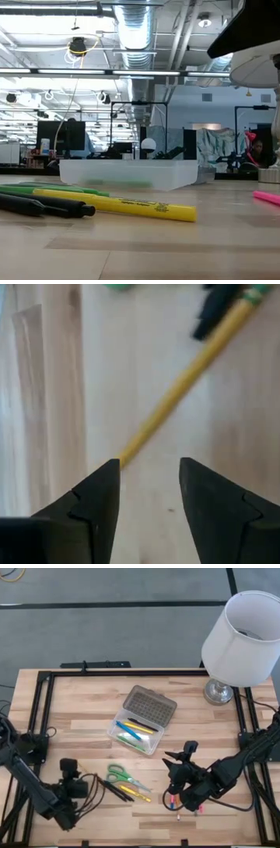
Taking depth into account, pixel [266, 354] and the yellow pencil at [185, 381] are 4.2 cm apart.
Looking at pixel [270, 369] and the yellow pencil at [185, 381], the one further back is the yellow pencil at [185, 381].
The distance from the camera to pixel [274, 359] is 12.4 cm.
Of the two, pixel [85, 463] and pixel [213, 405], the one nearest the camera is pixel [213, 405].
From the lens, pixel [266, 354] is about 12.6 cm away.
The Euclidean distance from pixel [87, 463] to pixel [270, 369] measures 13.5 cm.
